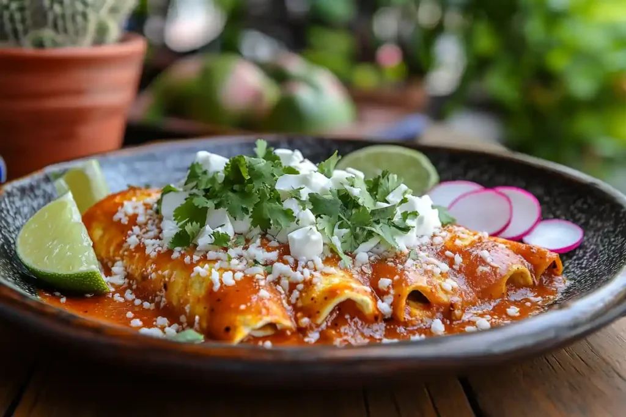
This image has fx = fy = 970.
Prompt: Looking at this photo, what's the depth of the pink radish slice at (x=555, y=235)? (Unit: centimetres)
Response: 42.9

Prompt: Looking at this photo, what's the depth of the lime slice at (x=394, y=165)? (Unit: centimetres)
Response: 47.6

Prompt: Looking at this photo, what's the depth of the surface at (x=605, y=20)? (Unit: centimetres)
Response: 89.6

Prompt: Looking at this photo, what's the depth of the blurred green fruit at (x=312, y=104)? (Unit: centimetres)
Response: 66.8

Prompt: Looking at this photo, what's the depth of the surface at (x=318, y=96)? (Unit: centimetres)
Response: 67.8

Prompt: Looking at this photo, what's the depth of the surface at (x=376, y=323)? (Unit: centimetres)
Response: 36.1

